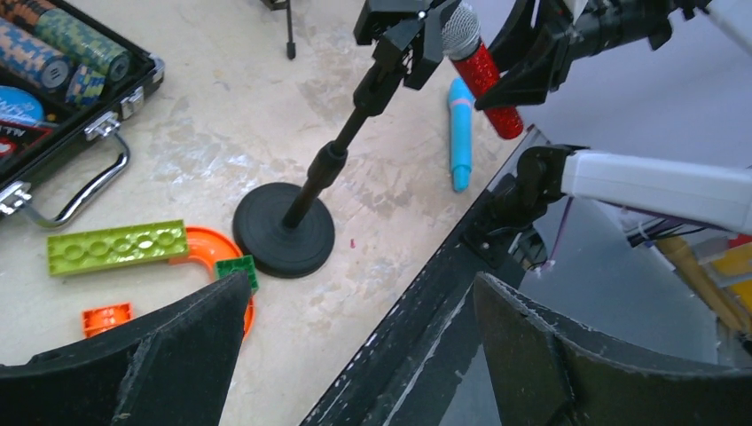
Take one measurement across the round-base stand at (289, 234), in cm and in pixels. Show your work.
True size ≈ 10.8 cm
Edges: (252, 191), (317, 268)
Apparent size = √((317 - 252)² + (268 - 191)²) = 101 px
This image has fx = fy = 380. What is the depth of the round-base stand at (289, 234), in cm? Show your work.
Distance = focal length × true size / apparent size = 380 × 10.8 / 101 = 40.6 cm
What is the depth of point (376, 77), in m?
0.24
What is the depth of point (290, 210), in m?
0.38
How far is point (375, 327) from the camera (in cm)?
41.6
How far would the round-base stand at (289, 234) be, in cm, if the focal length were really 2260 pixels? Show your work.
Distance = focal length × true size / apparent size = 2260 × 10.8 / 101 = 241.7 cm
